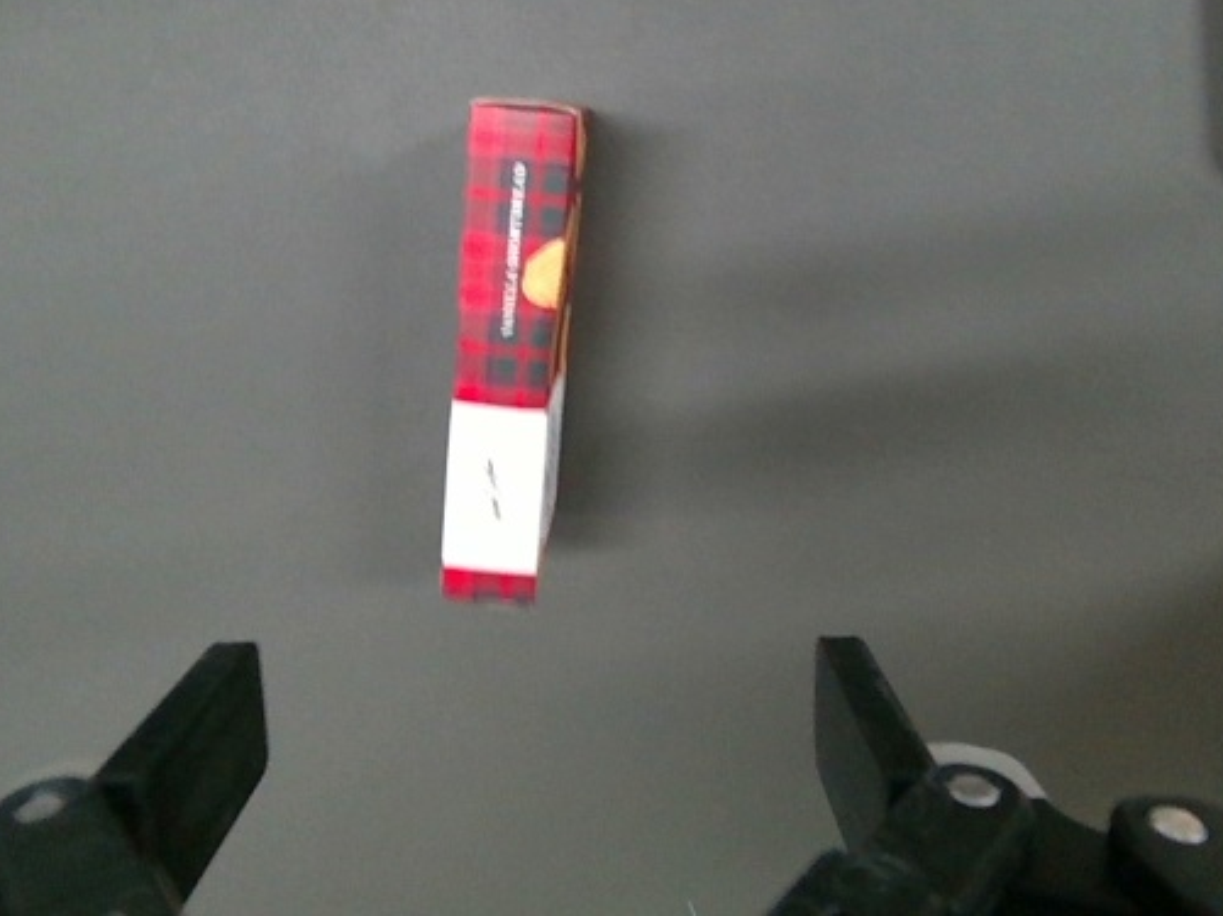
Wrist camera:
range to the box near (x=523, y=145) - 36.4 cm
real length of the box near (x=523, y=145) - 20.8 cm
width of the box near (x=523, y=145) - 4.4 cm
